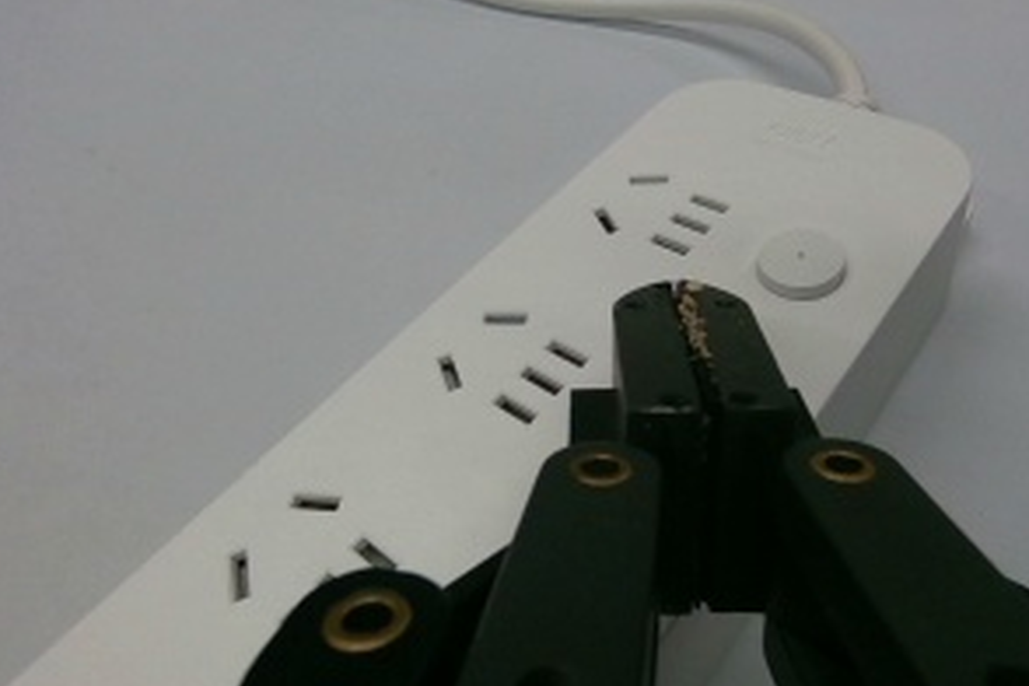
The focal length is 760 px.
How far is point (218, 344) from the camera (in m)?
0.18
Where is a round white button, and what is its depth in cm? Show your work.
Location: (803, 264)
Edges: (757, 264), (845, 264)
Apparent size = 845 - 757 = 88 px
True size ≈ 1.4 cm
Depth = focal length · true size / apparent size = 760 · 1.4 / 88 = 12.1 cm
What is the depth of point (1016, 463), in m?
0.13
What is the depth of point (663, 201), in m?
0.14
